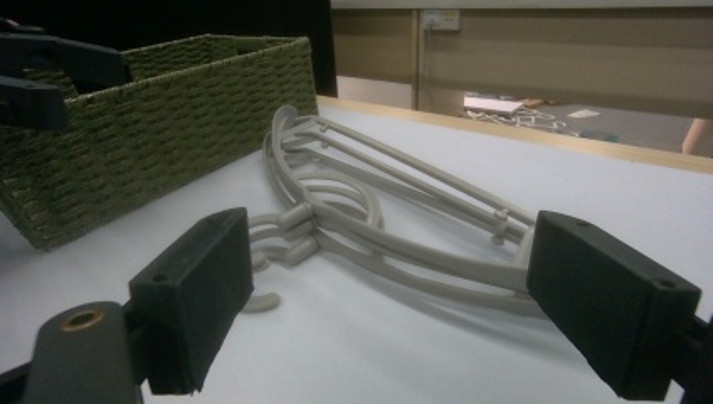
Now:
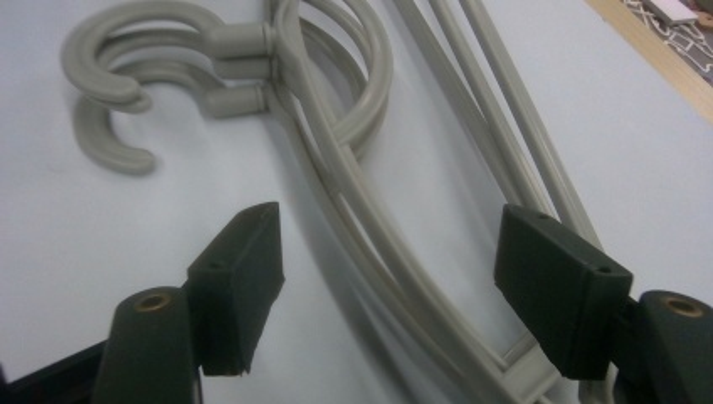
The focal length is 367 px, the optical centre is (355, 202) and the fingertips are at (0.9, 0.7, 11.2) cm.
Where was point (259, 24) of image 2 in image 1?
[301, 204]
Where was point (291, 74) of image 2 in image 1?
[326, 220]
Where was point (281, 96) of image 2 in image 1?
[323, 236]
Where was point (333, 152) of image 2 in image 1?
[373, 231]
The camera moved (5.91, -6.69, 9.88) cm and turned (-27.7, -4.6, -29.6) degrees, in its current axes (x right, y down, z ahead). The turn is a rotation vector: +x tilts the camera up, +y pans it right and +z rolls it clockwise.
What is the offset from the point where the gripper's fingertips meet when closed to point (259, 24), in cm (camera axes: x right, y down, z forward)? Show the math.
In image 1: (301, 204)
Lens distortion: small
With the camera's turn undone = (301, 204) rotated by (27.7, 4.6, 29.6) degrees = (381, -3)
Parallax in x = 381 - 259 = 122 px
Pixels from centre = 381 - 355 = 26 px
Depth = (focal length × move right - pixels from centre × move ahead) / parallax = (367 × 5.91 - 26 × 9.88) / 122 = (2168.97 - 256.88) / 122 = 1912.09 / 122 = 15.7 cm
Right of the camera = (x - centre x) × depth / focal length = (259 - 355) × 15.7 / 367 = -4.1 cm
Down from the camera = (y - centre y) × depth / focal length = (24 - 202) × 15.7 / 367 = -7.6 cm
Offset = (right, down, depth) - fingertips = (-4.1, -7.6, 15.7) - (0.9, 0.7, 11.2) = (-5.0, -8.3, 4.5) cm
Between the fingers? no
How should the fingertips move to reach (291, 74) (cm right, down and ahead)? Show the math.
In image 1: (326, 220)
Lens distortion: small
With the camera's turn undone = (326, 220) rotated by (27.7, 4.6, 29.6) degrees = (397, 29)
Parallax in x = 397 - 291 = 106 px
Pixels from centre = 397 - 355 = 42 px
Depth = (focal length × move right - pixels from centre × move ahead) / parallax = (367 × 5.91 - 42 × 9.88) / 106 = (2168.97 - 414.96) / 106 = 1754.01 / 106 = 16.5 cm
Right of the camera = (x - centre x) × depth / focal length = (291 - 355) × 16.5 / 367 = -2.9 cm
Down from the camera = (y - centre y) × depth / focal length = (74 - 202) × 16.5 / 367 = -5.8 cm
Offset = (right, down, depth) - fingertips = (-2.9, -5.8, 16.5) - (0.9, 0.7, 11.2) = (-3.8, -6.5, 5.3) cm
Between the fingers? no
